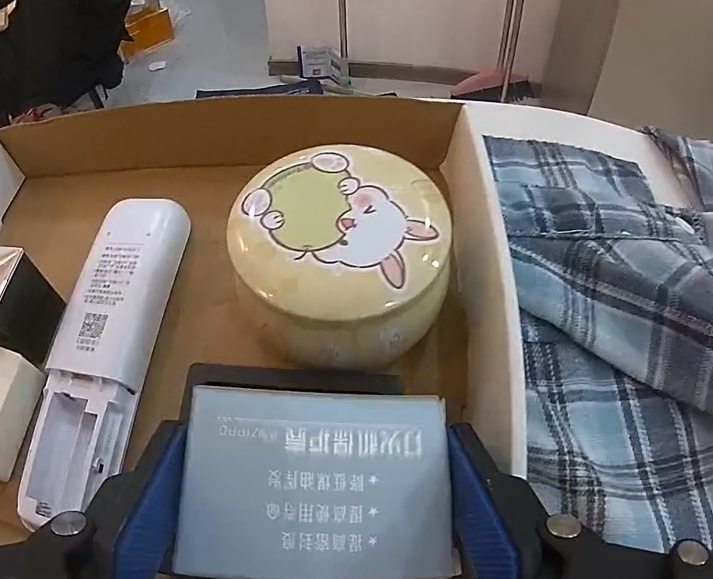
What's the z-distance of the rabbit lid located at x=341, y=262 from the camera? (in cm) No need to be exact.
13
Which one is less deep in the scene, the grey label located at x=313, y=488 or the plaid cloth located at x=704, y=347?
grey label
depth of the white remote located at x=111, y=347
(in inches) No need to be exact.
6
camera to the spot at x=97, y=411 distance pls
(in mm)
143
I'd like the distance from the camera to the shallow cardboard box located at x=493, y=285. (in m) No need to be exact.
0.15
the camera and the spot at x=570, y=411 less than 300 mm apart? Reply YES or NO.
YES
